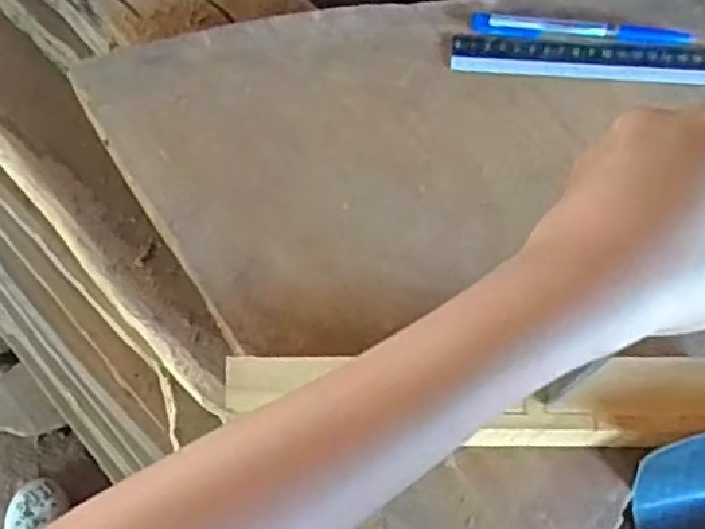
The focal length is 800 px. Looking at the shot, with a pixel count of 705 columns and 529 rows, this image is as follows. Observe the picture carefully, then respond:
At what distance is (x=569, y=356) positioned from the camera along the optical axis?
238 millimetres

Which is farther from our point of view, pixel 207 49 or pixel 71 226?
pixel 71 226

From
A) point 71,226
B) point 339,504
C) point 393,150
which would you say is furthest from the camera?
point 71,226

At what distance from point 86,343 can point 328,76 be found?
42.7 centimetres

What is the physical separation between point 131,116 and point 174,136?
0.035 meters

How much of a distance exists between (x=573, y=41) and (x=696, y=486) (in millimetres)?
312

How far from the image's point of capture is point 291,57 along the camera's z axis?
1.915 ft

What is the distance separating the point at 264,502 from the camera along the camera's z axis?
0.689 feet

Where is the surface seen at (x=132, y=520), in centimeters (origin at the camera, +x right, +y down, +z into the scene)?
(-5.9, 6.9, 20.5)

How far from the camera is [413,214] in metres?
0.540

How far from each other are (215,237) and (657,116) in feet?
0.942

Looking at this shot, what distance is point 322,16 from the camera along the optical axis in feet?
2.012

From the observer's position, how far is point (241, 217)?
0.519 m

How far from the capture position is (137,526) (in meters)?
0.203

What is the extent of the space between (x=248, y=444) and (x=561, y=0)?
51.1 cm

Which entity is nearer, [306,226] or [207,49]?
[306,226]

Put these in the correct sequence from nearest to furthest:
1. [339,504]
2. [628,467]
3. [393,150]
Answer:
[339,504]
[628,467]
[393,150]

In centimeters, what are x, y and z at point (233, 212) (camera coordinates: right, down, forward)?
(-7.9, -3.4, 52.1)

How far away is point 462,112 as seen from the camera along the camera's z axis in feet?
1.910

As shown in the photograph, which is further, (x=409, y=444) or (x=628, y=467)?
(x=628, y=467)

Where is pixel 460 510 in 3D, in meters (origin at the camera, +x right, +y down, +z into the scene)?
(0.058, 0.137, 0.456)

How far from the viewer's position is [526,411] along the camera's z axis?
456 mm

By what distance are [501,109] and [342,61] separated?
0.369ft
